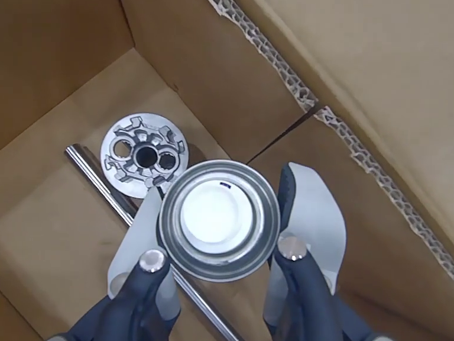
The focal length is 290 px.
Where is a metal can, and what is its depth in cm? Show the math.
Location: (220, 214)
Opposite edges: (205, 279), (234, 161)
Size in pixels = √((234 − 205)² + (279 − 161)²) = 122 px
Actual size ≈ 3.9 cm
Depth = focal length × actual size / size in pixels = 290 × 3.9 / 122 = 9.3 cm
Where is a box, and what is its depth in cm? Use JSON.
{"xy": [412, 37], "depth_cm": 8.4}
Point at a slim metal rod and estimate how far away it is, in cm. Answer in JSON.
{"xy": [78, 155], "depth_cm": 22.9}
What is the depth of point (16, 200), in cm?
22.8
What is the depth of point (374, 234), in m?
0.14
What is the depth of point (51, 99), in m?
0.23
